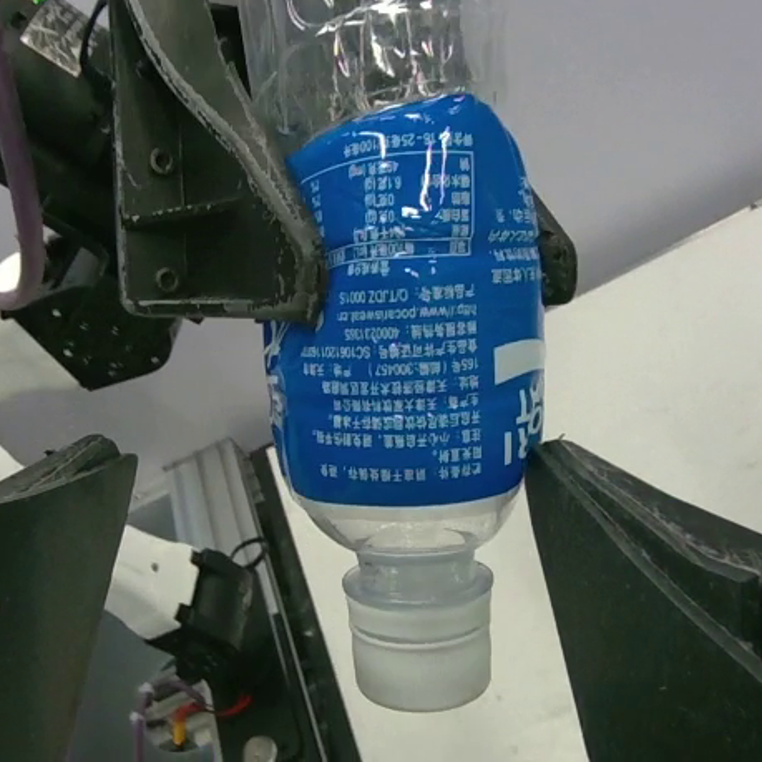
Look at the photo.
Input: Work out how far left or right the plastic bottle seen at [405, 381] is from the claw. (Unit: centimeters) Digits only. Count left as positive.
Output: -1.4
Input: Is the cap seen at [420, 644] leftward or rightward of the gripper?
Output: right
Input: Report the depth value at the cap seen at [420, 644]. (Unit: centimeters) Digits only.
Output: 14.0
